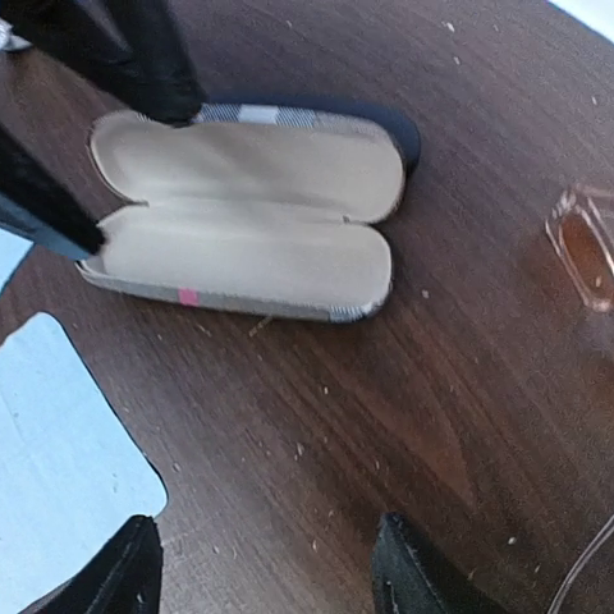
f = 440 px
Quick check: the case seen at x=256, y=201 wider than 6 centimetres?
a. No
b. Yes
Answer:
b
